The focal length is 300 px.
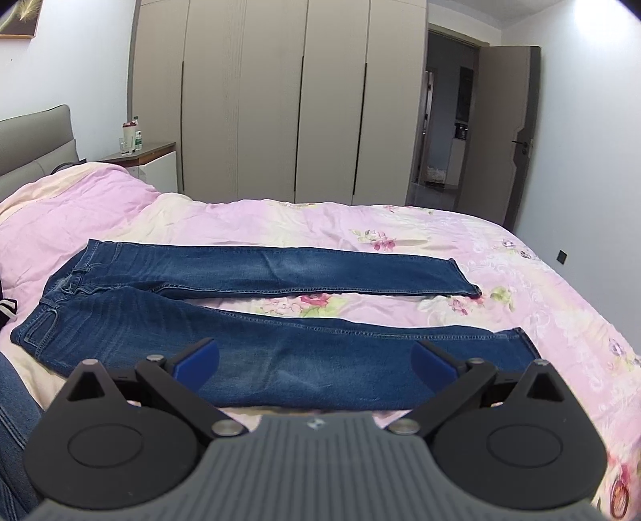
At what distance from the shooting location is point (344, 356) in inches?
17.71

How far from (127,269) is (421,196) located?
12.550ft

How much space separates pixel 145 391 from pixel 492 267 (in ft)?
3.021

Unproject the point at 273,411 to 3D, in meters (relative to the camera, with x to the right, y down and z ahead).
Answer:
(-0.058, 0.185, 0.360)

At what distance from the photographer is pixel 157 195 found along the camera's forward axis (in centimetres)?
104.0

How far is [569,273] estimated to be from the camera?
1.623 meters

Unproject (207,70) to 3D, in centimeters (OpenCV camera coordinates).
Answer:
(-73.8, -133.9, 159.4)

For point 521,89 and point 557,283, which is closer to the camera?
point 557,283

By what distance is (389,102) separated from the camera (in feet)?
5.887

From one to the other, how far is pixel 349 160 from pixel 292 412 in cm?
191.0

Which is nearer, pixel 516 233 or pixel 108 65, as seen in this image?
pixel 108 65

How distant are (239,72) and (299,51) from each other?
1.379 ft

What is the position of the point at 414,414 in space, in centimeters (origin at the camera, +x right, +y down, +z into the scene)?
(2.2, 3.4, 6.2)

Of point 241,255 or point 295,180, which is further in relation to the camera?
point 295,180

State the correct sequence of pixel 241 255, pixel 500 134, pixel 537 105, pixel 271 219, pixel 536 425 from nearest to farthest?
pixel 536 425 → pixel 241 255 → pixel 271 219 → pixel 537 105 → pixel 500 134

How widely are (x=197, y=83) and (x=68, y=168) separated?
1.202 meters

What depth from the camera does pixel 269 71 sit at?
5.392 ft

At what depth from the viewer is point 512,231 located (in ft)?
7.507

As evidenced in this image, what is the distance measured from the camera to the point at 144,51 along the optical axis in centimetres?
144.0

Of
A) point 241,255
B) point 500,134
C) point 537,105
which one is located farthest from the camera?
point 500,134

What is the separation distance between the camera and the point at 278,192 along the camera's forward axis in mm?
2084

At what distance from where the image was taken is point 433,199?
3806mm

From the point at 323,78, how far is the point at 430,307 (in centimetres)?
174.1
